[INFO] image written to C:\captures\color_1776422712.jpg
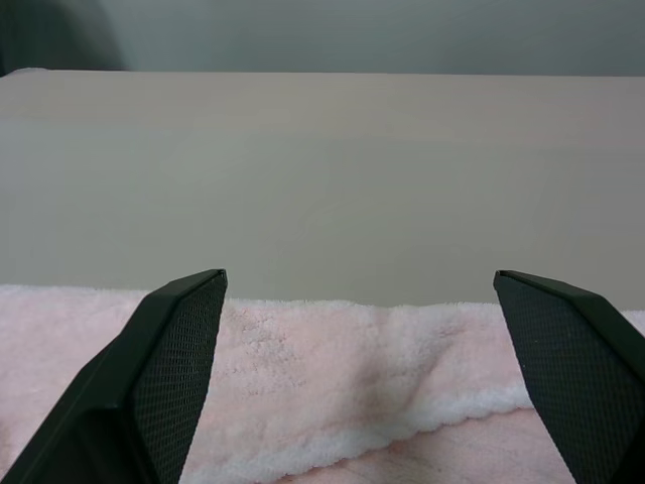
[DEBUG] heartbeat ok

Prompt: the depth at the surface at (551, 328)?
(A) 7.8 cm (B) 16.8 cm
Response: (A)

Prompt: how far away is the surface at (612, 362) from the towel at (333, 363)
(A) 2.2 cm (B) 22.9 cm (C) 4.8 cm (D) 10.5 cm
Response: (D)

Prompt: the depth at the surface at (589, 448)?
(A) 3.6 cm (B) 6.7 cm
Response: (B)

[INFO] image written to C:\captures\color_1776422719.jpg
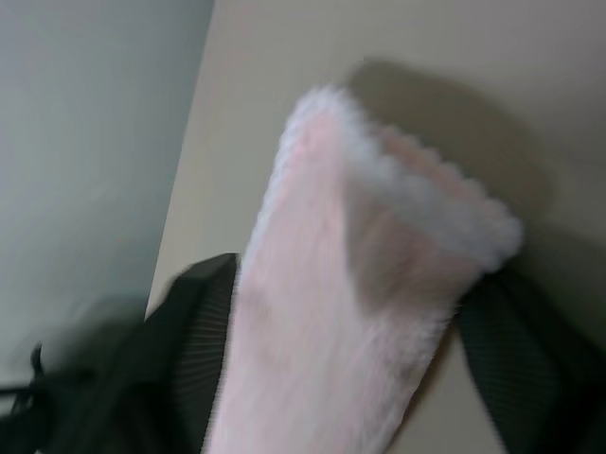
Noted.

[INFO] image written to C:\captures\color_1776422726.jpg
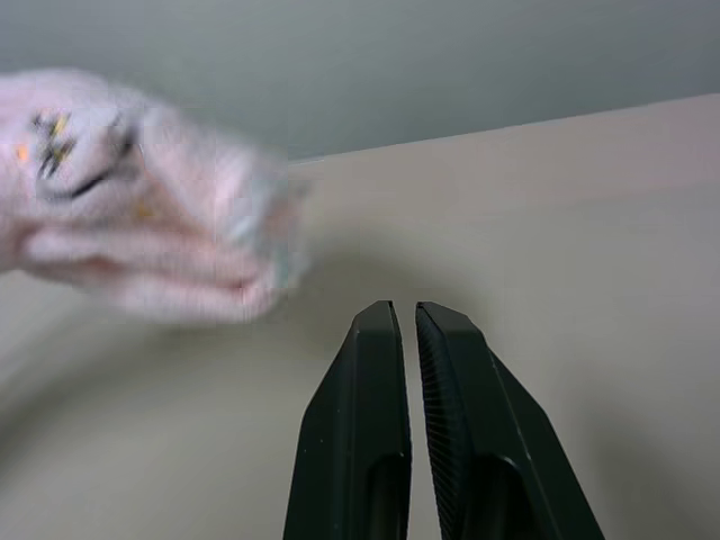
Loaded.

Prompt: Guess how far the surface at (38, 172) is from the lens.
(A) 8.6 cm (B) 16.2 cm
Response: (B)

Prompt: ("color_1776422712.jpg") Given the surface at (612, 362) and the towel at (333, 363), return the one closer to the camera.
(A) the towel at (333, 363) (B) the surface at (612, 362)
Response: (B)

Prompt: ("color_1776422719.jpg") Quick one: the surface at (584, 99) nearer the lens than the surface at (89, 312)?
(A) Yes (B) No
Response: (A)

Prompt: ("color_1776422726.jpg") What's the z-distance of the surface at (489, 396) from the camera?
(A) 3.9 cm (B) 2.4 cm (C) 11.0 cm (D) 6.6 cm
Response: (D)

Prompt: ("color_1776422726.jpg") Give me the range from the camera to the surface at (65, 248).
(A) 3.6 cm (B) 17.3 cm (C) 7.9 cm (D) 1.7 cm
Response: (B)

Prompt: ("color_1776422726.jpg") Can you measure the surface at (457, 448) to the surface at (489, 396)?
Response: 0.9 cm

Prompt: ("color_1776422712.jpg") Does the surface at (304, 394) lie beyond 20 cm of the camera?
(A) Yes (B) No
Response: (B)

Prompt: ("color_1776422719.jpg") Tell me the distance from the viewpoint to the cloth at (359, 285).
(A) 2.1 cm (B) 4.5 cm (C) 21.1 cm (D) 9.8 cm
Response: (D)

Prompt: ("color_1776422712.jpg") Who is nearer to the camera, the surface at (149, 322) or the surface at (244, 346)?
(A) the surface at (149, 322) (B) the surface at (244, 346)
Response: (A)

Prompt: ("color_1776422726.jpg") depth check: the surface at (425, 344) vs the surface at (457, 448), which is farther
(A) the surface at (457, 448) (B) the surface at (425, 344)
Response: (B)

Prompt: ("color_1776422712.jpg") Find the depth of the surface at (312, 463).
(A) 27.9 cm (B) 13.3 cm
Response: (B)

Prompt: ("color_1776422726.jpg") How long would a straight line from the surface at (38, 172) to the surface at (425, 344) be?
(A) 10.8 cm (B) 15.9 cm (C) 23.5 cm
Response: (B)

